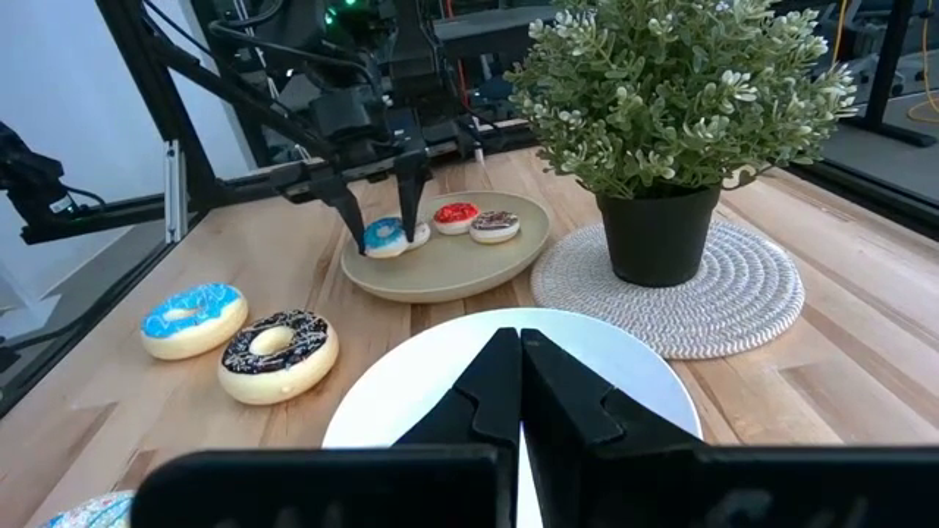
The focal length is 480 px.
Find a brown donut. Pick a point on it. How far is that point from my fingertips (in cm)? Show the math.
Where the fingertips would meet: at (522, 346), depth ~ 10.9 cm
Brown donut: at (493, 222), depth ~ 48.1 cm
Ahead = object depth - fingertip depth = 48.1 - 10.9 = 37.2 cm
Right of the fingertips ~ 0.7 cm
Down from the fingertips ~ -6.2 cm
Distance = sqrt(ahead**2 + right**2 + down**2) = sqrt(37.2**2 + 0.7**2 + (-6.2)**2) = 37.7 cm
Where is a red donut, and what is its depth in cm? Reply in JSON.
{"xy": [457, 216], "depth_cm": 50.2}
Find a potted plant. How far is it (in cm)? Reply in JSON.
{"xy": [662, 101], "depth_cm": 25.7}
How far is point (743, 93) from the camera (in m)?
0.243
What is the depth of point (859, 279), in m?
0.340
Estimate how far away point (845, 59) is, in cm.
352.8
